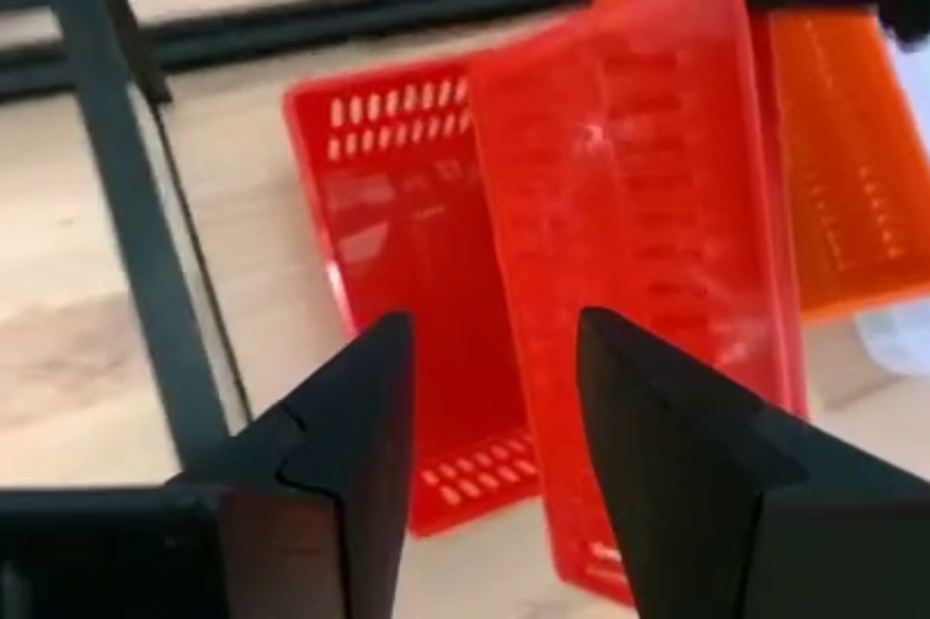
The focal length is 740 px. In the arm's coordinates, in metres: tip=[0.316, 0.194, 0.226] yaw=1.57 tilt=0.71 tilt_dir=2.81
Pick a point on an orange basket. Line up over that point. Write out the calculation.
Orange basket: pixel (874, 234)
Going straight down, the gripper lands at: (314, 419)
Gap right in the picture ≈ 0.216 m
Gap up in the picture ≈ 0.070 m
Picture right, in the arm's axes = (cos(yaw), sin(yaw)) = (cos(1.57), sin(1.57)) = (0.001, 1.000)
Picture up, in the arm's axes = (-sin(yaw), cos(yaw)) = (-1.000, 0.001)
Move = gap right · picture right + gap up · picture up = 0.216 · (0.001, 1.000) + 0.070 · (-1.000, 0.001) = (-0.070, 0.216) m
Target = tip + move = (0.316, 0.194) + (-0.070, 0.216) = (0.246, 0.410) m
Distance to move = √((-0.070)² + 0.216²) = 0.227 m
Lined up before moving (within 0.02 m)? 0.227 ≥ 0.02, so no
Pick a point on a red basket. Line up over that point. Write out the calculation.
Red basket: pixel (378, 119)
Going straight down, the gripper lands at: (314, 419)
Gap right in the picture ≈ 0.011 m
Gap up in the picture ≈ 0.109 m
Picture right, in the arm's axes = (cos(yaw), sin(yaw)) = (cos(1.57), sin(1.57)) = (0.001, 1.000)
Picture up, in the arm's axes = (-sin(yaw), cos(yaw)) = (-1.000, 0.001)
Move = gap right · picture right + gap up · picture up = 0.011 · (0.001, 1.000) + 0.109 · (-1.000, 0.001) = (-0.109, 0.011) m
Target = tip + move = (0.316, 0.194) + (-0.109, 0.011) = (0.207, 0.205) m
Distance to move = √((-0.109)² + 0.011²) = 0.110 m
Lined up before moving (within 0.02 m)? 0.110 ≥ 0.02, so no
